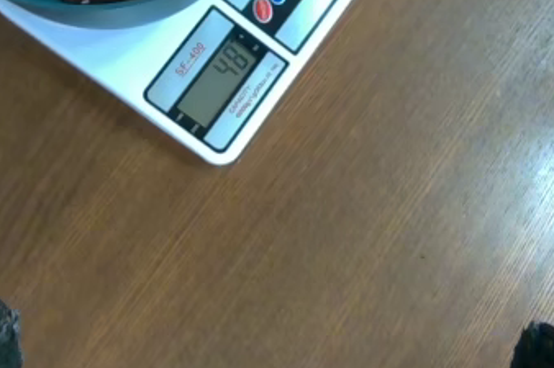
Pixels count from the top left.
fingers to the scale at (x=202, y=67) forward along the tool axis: 22.3 centimeters.
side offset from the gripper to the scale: Left 4.1 centimeters.
